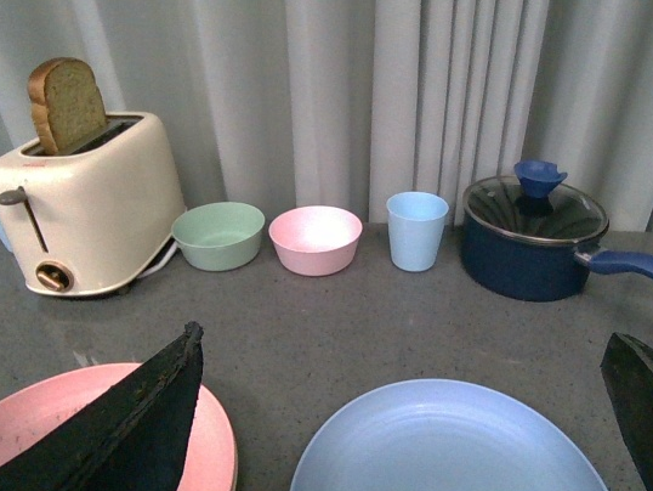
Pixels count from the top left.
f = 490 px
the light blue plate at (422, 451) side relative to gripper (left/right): right
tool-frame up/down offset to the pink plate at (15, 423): 244 mm down
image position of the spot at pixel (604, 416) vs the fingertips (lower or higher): lower
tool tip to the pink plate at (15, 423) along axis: 175 mm
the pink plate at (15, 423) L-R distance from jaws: 279 mm to the left
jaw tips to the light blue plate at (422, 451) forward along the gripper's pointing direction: 170 mm
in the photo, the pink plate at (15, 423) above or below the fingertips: below
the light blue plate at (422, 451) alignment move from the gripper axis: 42 mm to the right; 267 mm down
